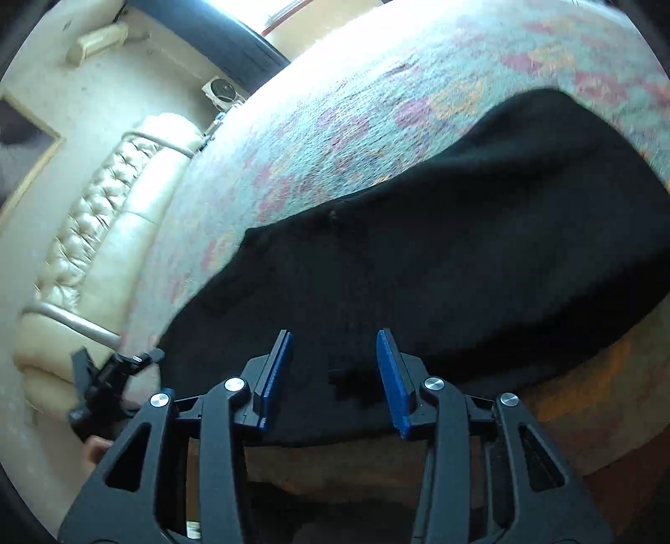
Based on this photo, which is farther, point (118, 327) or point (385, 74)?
point (118, 327)

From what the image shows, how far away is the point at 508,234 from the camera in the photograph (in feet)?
0.465

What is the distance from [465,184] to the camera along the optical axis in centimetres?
16.9

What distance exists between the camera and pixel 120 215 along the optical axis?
3.278 feet

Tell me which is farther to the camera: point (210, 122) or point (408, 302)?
point (210, 122)

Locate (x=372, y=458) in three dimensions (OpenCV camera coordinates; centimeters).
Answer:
(2.5, 12.6, 13.6)

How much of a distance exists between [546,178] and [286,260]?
24.4 centimetres

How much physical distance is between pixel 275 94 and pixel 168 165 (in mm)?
939

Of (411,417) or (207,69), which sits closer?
(411,417)

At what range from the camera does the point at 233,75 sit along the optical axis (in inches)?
84.89

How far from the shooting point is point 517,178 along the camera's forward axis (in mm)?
146

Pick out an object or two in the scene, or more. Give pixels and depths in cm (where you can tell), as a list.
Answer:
- pants (481, 250): 15.0 cm
- wooden floor (636, 478)
- tufted cream headboard (104, 234)

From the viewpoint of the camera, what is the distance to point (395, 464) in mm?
126

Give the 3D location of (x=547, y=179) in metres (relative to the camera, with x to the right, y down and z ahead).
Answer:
(0.156, -0.066, 0.131)

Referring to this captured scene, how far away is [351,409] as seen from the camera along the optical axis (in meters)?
0.159

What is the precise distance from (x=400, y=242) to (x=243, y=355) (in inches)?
7.37

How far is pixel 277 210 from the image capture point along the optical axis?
35.6 cm

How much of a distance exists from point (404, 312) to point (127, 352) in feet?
3.219
